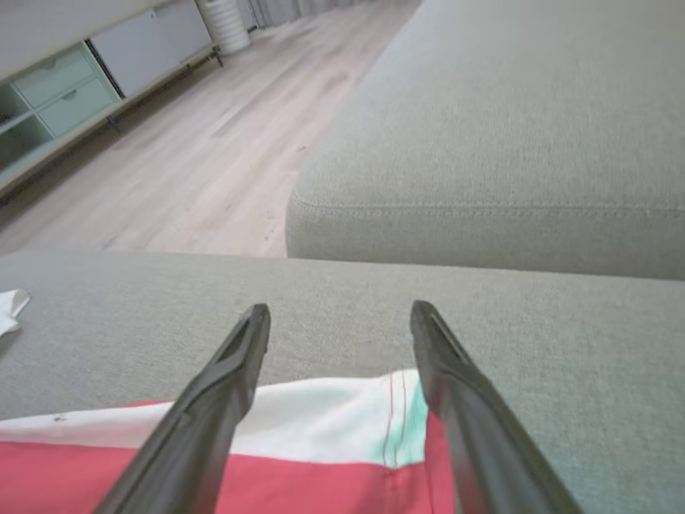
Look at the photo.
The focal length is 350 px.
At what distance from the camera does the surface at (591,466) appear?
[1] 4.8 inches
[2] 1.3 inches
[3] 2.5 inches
1
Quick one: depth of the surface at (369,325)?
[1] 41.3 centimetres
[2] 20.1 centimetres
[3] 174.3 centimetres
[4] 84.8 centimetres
2
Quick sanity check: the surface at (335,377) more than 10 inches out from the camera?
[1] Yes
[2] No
2
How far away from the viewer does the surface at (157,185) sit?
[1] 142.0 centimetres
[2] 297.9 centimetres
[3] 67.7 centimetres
1
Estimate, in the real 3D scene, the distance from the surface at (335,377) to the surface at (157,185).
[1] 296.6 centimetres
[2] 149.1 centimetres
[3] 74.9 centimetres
2
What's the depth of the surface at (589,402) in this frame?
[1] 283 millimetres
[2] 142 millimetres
2
